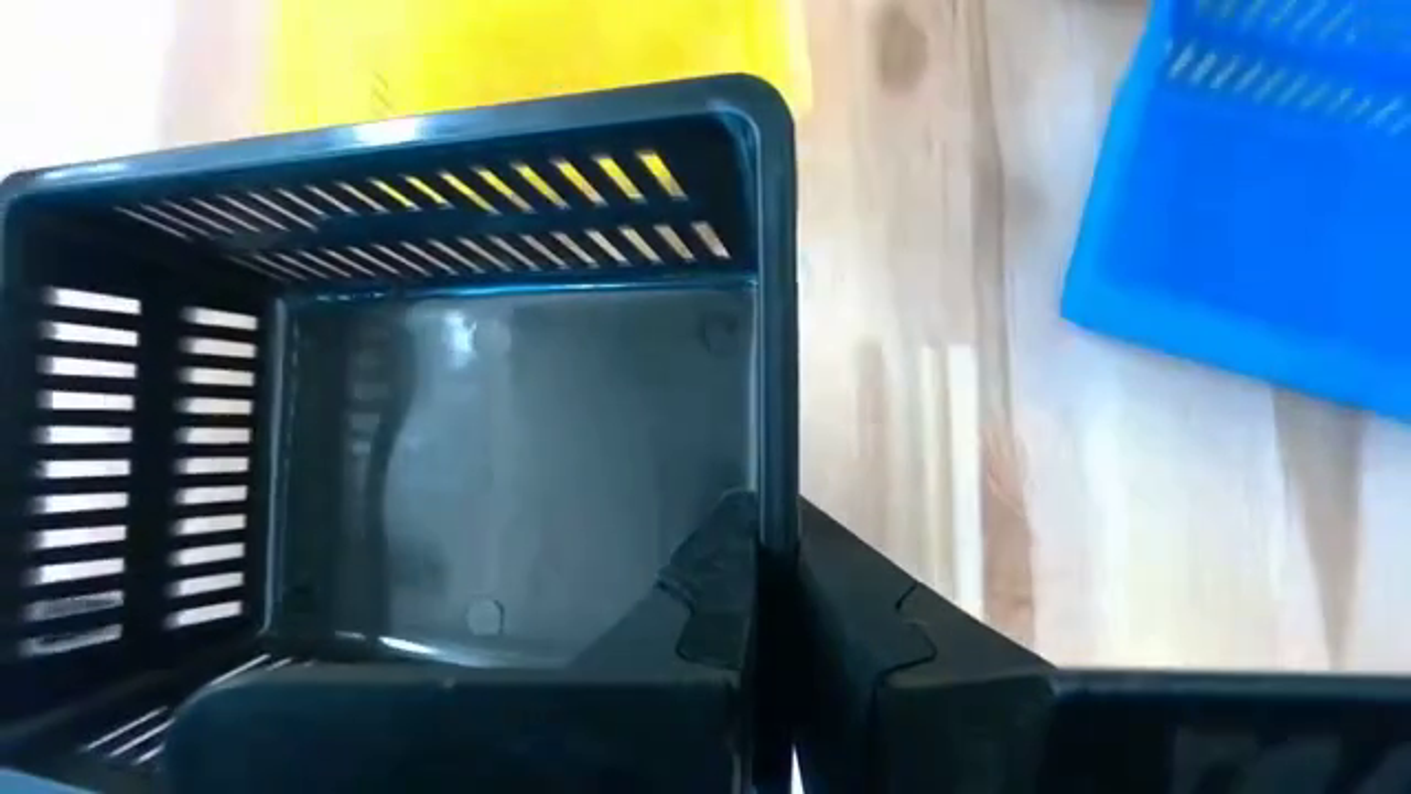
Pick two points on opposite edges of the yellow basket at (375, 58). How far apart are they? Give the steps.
Actual span ≈ 20.8 cm
Opposite edges: (270, 66), (808, 66)
Span in pixels = 808 - 270 = 538 px
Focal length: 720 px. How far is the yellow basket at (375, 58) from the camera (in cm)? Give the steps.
Distance = focal length × actual span / span in pixels = 720 × 20.8 / 538 = 27.8 cm
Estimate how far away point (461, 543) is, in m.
0.163
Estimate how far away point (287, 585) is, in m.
0.173
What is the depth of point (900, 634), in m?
0.064
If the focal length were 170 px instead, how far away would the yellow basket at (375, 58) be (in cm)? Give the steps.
Distance = focal length × actual span / span in pixels = 170 × 20.8 / 538 = 6.6 cm
